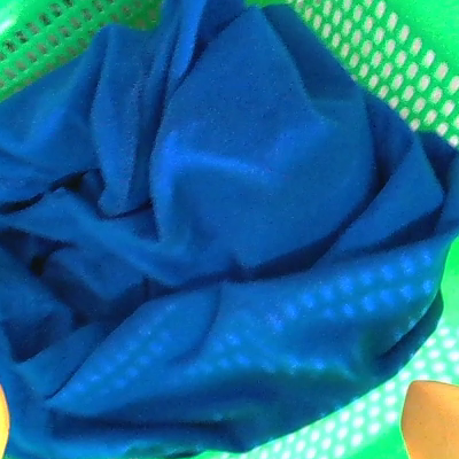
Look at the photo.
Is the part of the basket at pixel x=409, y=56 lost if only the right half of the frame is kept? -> no
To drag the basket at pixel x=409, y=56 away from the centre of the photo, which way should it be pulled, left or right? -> right
